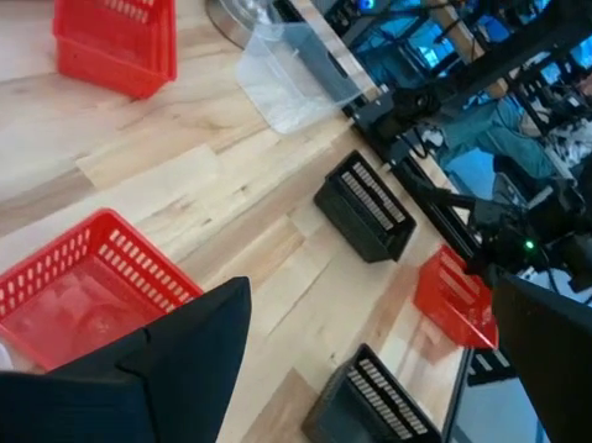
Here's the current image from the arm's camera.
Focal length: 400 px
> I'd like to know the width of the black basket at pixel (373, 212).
Approximately 15.7 centimetres.
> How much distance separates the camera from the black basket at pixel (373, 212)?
Approximately 65.1 centimetres.
